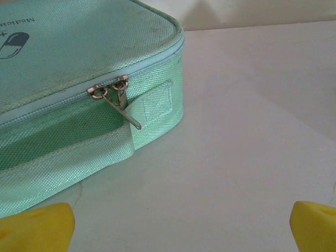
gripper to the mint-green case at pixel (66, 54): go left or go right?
left
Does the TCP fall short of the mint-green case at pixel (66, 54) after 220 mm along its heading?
nope
